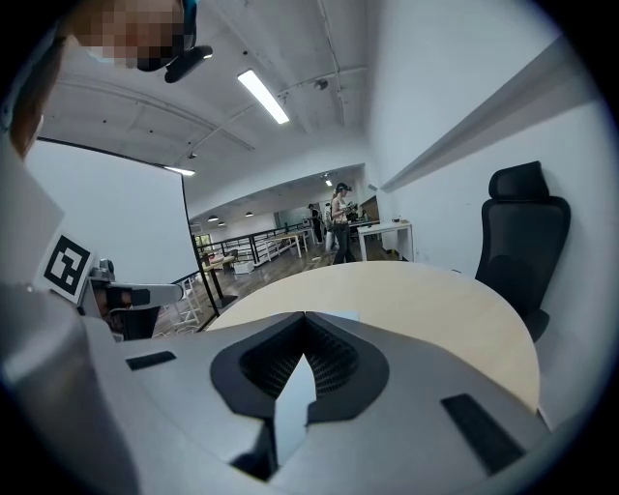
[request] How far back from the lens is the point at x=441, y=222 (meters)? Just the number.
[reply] 1.15
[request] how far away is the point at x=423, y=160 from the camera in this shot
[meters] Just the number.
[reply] 1.17
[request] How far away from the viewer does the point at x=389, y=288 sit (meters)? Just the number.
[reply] 0.51
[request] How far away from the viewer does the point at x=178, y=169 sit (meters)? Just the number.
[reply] 2.53
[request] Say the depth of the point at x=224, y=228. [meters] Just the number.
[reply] 4.92
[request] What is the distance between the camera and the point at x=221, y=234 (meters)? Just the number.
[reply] 4.95
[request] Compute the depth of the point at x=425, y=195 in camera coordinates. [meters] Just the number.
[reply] 1.37
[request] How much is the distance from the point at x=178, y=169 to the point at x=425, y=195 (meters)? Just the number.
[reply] 4.62
